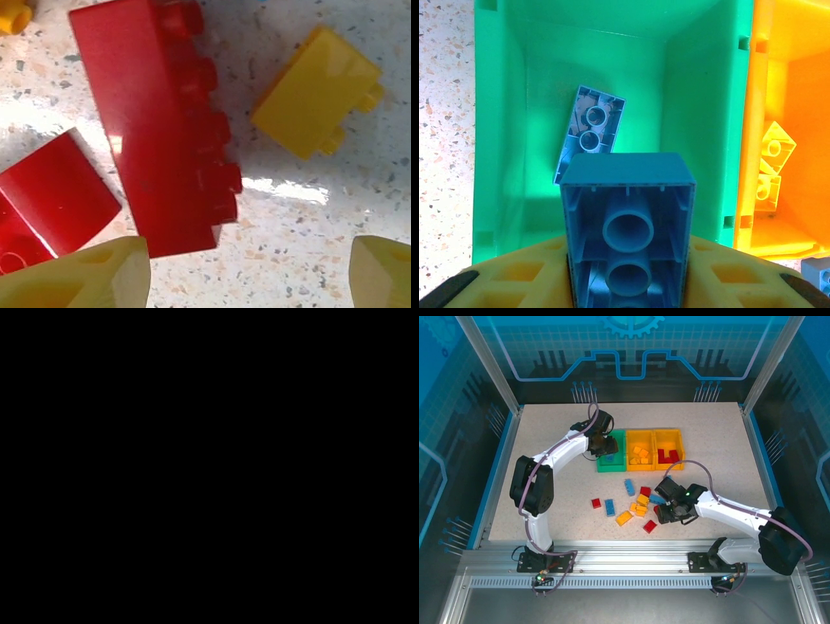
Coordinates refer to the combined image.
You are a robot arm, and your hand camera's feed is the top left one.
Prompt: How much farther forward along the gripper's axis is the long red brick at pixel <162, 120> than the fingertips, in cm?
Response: 1.7 cm.

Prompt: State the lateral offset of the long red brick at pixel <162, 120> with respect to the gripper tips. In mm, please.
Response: Left 20 mm.

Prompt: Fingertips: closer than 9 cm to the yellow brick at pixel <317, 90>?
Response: Yes.

